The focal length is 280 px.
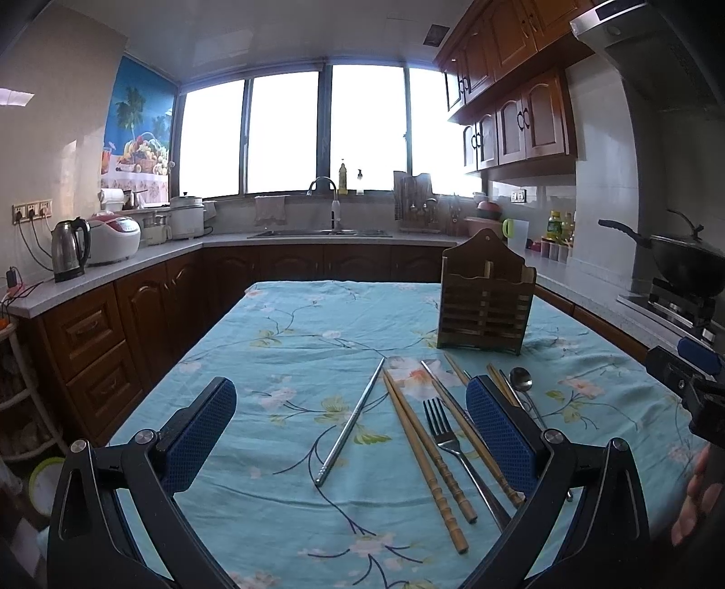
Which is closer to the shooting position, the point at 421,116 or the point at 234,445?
the point at 234,445

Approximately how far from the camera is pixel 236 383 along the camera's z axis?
1.089 ft

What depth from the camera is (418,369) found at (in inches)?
14.83

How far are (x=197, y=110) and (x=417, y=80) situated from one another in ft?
6.56

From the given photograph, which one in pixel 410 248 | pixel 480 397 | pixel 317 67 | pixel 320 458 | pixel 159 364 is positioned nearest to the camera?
pixel 480 397

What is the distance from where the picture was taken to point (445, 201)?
71.99 inches

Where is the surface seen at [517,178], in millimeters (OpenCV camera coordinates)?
(1138, -813, 1524)

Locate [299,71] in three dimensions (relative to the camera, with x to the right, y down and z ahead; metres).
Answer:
(-0.427, -1.962, 1.802)

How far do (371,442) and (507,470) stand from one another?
0.20m

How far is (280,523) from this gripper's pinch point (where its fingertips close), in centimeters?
14.5

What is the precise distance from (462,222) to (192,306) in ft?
5.94

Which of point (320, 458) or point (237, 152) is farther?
point (237, 152)

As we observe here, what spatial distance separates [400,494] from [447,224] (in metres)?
1.89

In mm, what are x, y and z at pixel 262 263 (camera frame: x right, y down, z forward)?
(-474, -193, 1476)

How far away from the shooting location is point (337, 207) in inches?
70.20

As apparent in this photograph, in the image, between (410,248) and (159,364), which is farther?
(410,248)

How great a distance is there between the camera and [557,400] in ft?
0.91

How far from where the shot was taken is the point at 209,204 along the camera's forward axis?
186.3cm

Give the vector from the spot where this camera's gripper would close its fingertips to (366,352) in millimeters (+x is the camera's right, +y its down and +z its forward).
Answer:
(27, 48, 295)

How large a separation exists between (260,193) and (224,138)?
2.193ft

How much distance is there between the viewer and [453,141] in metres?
1.96

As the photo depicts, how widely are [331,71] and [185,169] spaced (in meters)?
1.54

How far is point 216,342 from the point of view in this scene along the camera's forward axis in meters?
0.44

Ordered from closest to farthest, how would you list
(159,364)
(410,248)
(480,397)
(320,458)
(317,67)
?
(480,397), (320,458), (159,364), (410,248), (317,67)

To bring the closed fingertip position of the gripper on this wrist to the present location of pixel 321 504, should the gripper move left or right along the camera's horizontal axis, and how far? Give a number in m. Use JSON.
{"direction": "left", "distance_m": 0.022}

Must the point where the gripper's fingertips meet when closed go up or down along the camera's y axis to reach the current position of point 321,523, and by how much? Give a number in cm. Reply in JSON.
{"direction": "down", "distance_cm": 13.3}

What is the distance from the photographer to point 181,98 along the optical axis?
177.8cm
